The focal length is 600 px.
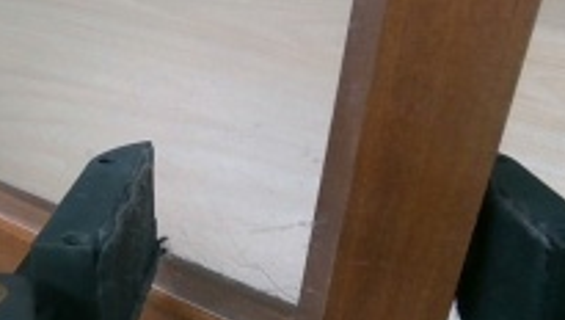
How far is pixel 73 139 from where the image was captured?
0.727 feet

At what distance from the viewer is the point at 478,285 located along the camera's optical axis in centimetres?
8.7

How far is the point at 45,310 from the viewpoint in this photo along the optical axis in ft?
0.23

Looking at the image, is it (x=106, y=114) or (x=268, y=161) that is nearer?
(x=268, y=161)

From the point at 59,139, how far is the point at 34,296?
0.16 metres

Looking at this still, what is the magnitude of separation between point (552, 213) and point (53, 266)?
0.06 m

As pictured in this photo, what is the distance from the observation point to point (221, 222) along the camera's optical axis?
0.19 m

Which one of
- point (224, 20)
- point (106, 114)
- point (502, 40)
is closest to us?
point (502, 40)

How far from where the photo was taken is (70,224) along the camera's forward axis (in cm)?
7.6

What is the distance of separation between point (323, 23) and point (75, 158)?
11.2 cm

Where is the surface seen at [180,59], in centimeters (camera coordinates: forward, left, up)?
(24.1, 4.2, 4.1)

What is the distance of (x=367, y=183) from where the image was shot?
7.9 cm

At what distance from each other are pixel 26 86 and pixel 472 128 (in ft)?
0.70

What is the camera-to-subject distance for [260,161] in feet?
0.68

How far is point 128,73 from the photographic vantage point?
0.24 metres

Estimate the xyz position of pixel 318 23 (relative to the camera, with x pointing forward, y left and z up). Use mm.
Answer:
(245, -14, 56)

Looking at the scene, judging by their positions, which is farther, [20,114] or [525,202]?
[20,114]

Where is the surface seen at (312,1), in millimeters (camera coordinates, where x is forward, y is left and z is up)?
(253, -12, 67)

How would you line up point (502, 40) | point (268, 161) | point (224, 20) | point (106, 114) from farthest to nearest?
point (224, 20)
point (106, 114)
point (268, 161)
point (502, 40)

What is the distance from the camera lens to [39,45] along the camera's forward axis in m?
0.26

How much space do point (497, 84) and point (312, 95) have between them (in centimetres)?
15.2

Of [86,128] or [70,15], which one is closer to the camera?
[86,128]
